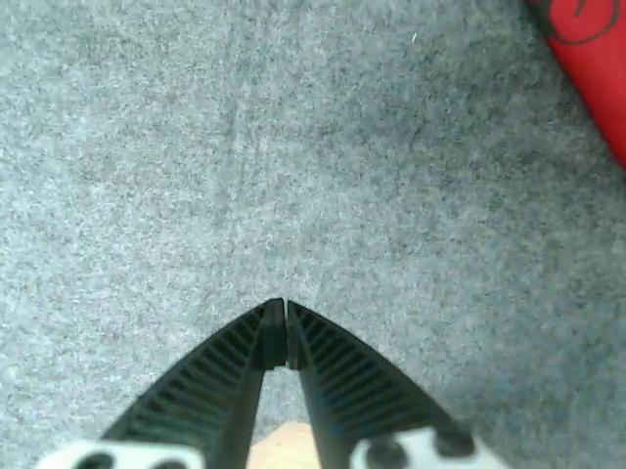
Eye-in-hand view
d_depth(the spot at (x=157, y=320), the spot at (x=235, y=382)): 118 millimetres
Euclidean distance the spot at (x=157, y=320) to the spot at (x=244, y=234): 62 millimetres
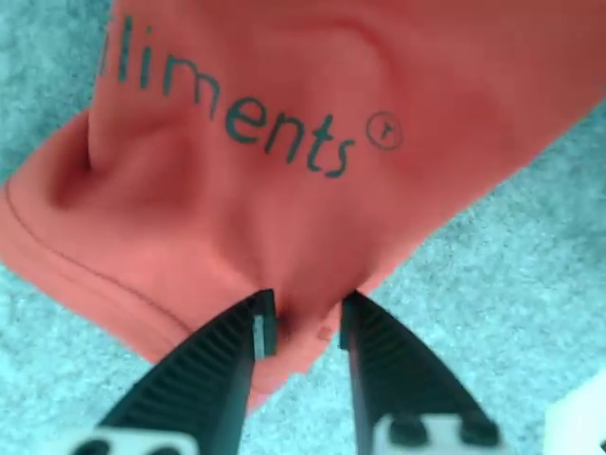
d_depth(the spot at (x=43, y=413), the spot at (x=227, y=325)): 65 millimetres
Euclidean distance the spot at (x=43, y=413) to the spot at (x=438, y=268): 174 millimetres
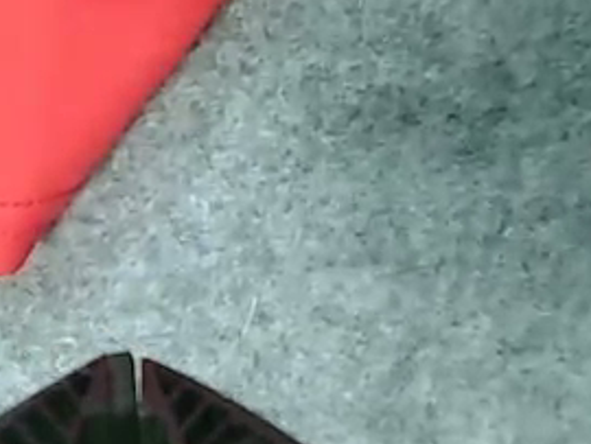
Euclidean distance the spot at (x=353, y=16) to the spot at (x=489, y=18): 22 millimetres
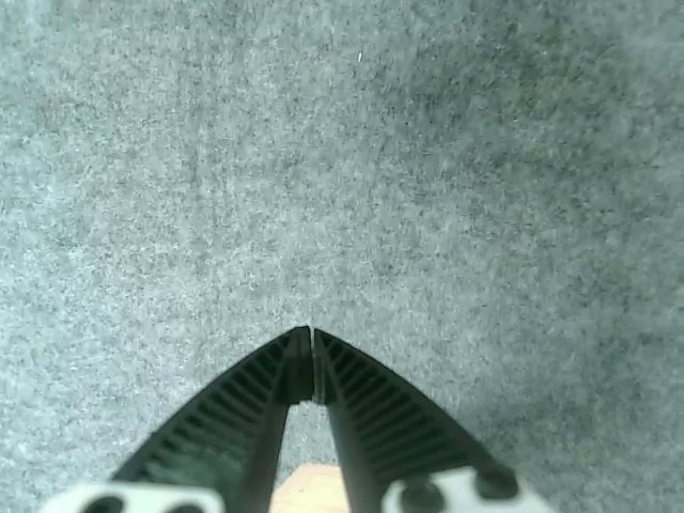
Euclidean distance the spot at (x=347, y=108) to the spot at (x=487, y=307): 105 millimetres
